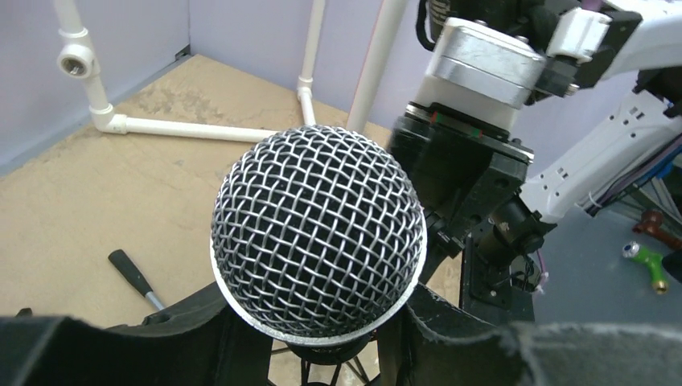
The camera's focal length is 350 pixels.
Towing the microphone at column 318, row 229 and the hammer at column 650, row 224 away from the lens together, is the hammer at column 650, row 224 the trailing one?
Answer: no
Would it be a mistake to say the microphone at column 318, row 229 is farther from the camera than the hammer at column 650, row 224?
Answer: yes
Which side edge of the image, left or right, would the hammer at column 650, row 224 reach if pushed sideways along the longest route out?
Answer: left
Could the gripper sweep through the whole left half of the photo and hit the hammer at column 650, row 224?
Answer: no
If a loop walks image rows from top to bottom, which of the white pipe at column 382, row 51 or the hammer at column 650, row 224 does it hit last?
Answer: the hammer
